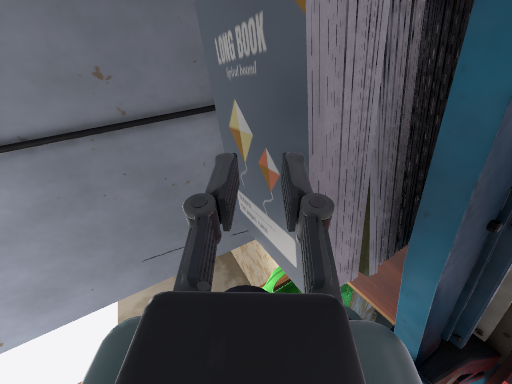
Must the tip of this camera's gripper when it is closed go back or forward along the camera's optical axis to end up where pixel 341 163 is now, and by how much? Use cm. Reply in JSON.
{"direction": "forward", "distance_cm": 4.5}

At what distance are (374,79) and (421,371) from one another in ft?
1.135

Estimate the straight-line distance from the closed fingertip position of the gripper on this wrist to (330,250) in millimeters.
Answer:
61

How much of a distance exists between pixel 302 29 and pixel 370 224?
0.183 m

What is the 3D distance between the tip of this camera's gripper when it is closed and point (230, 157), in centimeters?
2.3

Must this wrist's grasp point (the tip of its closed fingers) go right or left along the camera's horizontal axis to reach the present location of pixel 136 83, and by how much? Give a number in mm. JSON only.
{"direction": "left", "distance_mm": 218}

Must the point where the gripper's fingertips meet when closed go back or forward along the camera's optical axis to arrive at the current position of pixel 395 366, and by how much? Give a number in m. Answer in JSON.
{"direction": "back", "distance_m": 0.092}

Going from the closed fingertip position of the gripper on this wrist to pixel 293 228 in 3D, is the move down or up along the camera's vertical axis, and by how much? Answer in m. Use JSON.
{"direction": "down", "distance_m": 0.025}

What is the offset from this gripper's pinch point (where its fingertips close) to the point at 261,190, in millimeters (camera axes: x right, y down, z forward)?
(4, 4, 129)

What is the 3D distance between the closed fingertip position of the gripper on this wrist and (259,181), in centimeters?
12.6

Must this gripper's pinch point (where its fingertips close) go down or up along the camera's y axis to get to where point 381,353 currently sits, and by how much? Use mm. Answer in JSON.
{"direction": "down", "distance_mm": 39}

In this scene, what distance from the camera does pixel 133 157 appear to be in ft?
1.508

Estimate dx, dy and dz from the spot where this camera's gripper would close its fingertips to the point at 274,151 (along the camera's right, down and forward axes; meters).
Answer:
(0.015, -0.031, 0.072)

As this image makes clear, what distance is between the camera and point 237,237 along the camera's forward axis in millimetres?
698

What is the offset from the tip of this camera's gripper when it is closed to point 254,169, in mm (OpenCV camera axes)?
(-4, -20, 127)

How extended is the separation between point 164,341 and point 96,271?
63.7 cm

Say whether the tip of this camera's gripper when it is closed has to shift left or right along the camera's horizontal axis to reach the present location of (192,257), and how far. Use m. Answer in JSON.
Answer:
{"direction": "left", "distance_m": 0.025}

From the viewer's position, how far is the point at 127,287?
0.589 meters

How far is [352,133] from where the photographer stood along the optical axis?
0.178m

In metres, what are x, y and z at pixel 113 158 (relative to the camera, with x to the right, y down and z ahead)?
(-0.279, -0.066, 0.444)
